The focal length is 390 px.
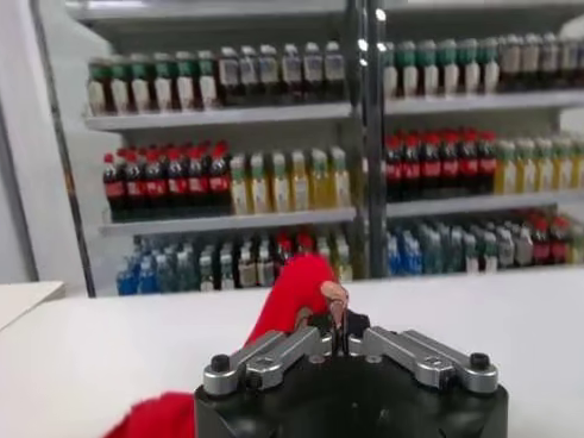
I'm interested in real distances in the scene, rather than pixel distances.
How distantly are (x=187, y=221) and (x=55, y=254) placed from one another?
3.568ft

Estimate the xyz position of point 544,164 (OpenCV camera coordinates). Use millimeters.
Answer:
(925, -198, 1382)

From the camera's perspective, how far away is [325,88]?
4.501ft

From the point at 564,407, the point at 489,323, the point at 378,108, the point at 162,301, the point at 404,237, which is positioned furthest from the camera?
the point at 404,237

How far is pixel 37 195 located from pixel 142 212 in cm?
95.0

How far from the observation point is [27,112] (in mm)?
1933

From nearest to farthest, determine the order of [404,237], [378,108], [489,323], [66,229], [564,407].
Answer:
[564,407], [489,323], [378,108], [404,237], [66,229]

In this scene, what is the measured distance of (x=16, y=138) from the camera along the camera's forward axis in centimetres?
194.8

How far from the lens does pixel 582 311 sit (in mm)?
470

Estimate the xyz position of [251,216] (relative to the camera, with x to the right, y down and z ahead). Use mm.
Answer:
(-138, -10, 1377)

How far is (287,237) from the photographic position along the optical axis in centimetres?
153.5

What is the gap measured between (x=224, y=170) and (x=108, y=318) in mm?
886

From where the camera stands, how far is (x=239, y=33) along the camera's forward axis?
4.902ft

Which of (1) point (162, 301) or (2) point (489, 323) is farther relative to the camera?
(1) point (162, 301)

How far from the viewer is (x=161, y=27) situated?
141.3 cm

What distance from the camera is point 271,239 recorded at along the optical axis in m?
1.587

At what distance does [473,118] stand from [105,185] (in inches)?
57.88

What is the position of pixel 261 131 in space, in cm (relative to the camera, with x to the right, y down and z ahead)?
(-12.4, -35.8, 162.7)

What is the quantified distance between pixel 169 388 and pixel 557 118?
6.318 feet

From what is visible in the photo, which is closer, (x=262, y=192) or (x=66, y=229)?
(x=262, y=192)

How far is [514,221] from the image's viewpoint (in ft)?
5.095

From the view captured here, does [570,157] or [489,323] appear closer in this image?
[489,323]
